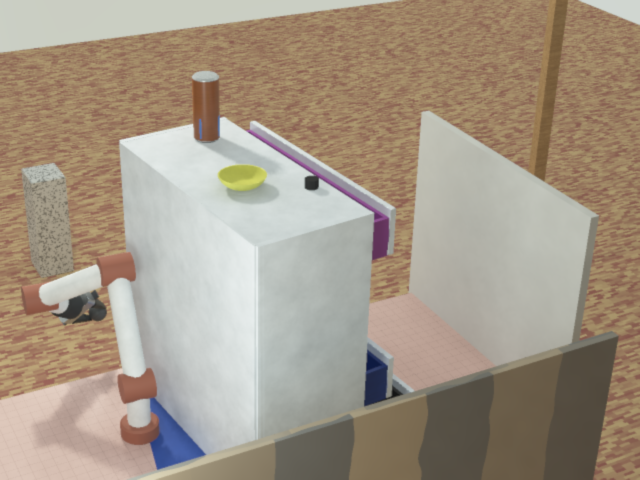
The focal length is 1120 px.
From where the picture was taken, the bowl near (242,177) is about 6.8 feet away.
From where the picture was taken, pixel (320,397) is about 6.8 feet away.
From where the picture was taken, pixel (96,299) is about 8.1 feet away.
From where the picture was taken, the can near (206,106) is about 7.2 feet away.
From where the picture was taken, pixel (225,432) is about 7.0 feet away.
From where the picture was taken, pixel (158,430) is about 7.5 feet away.
